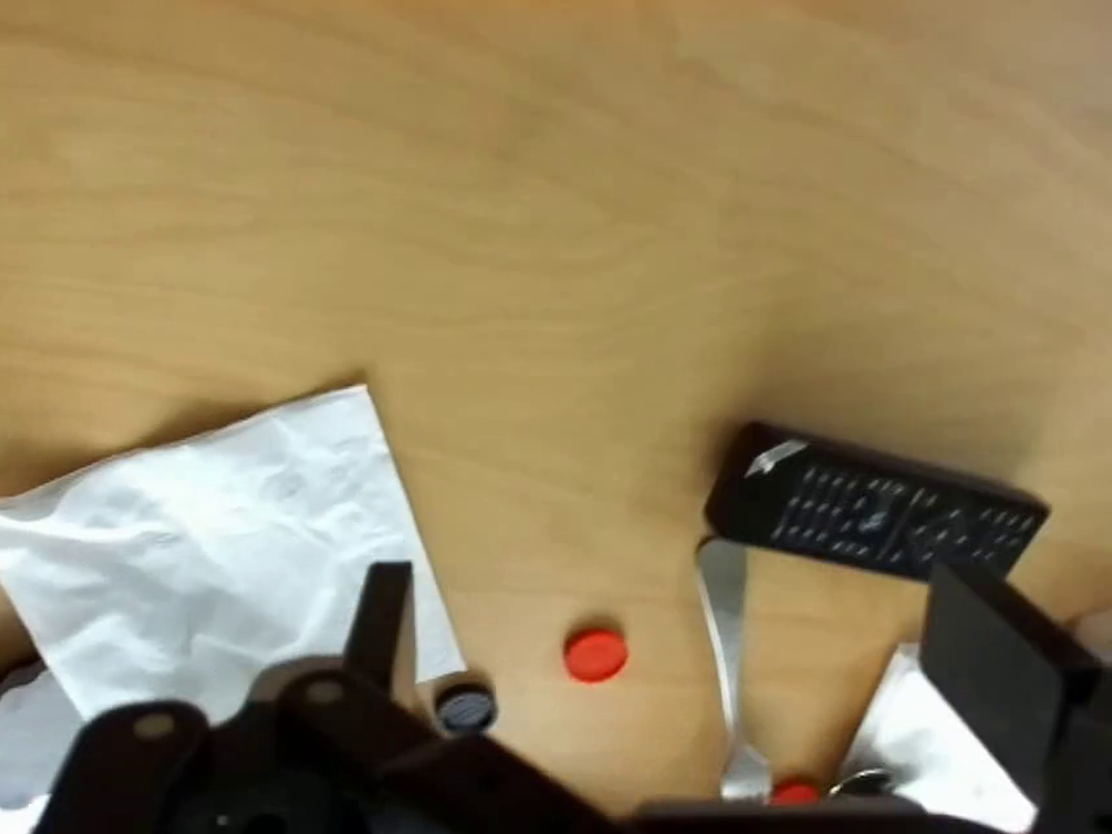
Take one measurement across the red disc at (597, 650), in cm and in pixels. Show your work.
Real size ≈ 3.3 cm
Edge pixels: (562, 665), (625, 640)
Size in pixels = √((625 − 562)² + (665 − 640)²) = 68 px
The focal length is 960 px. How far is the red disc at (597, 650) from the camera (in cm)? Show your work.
Distance = focal length × real size ÷ size in pixels = 960 × 3.3 ÷ 68 = 46.6 cm
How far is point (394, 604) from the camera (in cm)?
13.9
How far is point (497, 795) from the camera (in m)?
0.089
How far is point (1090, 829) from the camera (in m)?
0.084
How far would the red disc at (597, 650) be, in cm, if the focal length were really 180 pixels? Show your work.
Distance = focal length × real size ÷ size in pixels = 180 × 3.3 ÷ 68 = 8.7 cm
